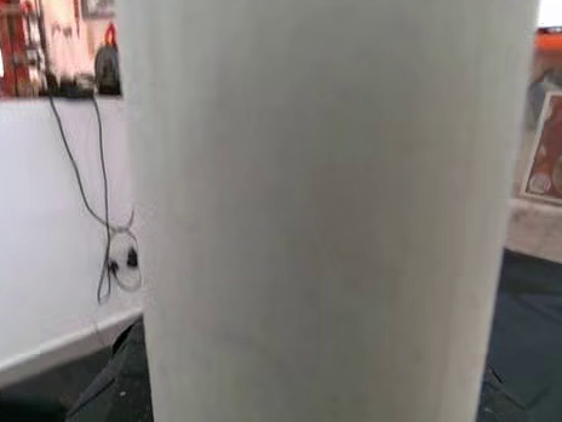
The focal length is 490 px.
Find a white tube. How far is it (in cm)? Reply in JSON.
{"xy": [326, 114], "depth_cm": 4.4}
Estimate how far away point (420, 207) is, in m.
0.047
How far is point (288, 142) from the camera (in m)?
0.045
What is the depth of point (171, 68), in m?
0.047
